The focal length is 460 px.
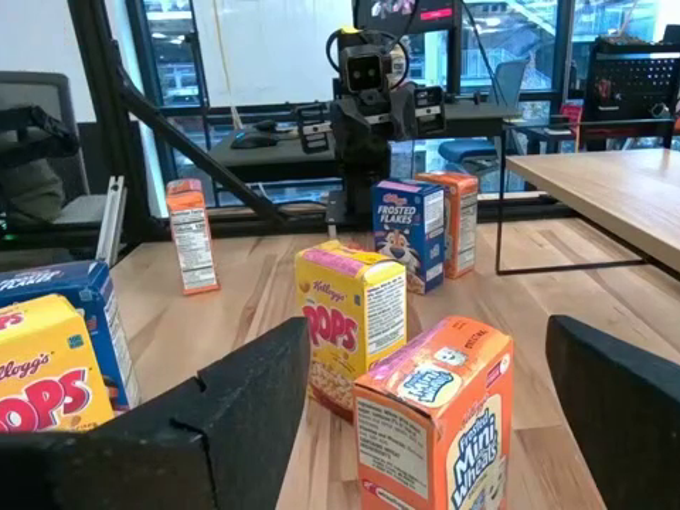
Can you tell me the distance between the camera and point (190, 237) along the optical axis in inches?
21.61

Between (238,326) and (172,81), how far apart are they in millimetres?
3554

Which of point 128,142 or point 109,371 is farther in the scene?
point 128,142

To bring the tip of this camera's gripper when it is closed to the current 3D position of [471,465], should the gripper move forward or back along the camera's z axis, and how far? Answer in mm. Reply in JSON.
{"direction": "forward", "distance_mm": 93}

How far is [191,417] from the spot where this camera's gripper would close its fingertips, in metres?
0.060

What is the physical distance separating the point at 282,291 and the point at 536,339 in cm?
29.7

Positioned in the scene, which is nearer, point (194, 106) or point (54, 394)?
point (54, 394)

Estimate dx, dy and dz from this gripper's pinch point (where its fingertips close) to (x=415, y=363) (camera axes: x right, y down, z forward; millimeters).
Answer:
(11, 29, 91)

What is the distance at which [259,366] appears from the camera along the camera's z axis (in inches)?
3.18

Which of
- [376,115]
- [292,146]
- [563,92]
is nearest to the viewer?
[376,115]

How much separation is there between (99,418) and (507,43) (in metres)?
3.859

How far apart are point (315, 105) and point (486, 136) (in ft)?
2.120

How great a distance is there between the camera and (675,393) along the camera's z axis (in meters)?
0.062

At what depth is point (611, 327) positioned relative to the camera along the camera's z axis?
1.402ft

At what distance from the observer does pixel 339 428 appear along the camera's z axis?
0.340 metres

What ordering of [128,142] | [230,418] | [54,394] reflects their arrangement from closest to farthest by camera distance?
[230,418] < [54,394] < [128,142]

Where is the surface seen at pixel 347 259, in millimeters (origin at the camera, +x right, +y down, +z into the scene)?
(6, 3, 308)

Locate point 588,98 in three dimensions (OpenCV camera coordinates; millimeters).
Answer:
(1178, -744, 2052)

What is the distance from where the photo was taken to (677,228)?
26.0cm

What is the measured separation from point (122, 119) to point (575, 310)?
2.186 feet

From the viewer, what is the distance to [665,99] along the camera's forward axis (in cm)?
208.2

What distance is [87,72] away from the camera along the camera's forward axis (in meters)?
0.681

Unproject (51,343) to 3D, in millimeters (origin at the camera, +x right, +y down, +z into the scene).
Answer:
(-156, 48, 267)

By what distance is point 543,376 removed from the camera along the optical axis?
0.371m

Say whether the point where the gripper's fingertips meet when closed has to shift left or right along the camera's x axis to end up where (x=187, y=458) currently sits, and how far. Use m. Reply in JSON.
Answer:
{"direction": "left", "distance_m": 0.041}

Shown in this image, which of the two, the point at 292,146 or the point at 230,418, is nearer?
the point at 230,418

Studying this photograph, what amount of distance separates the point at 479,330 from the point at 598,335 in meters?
0.130
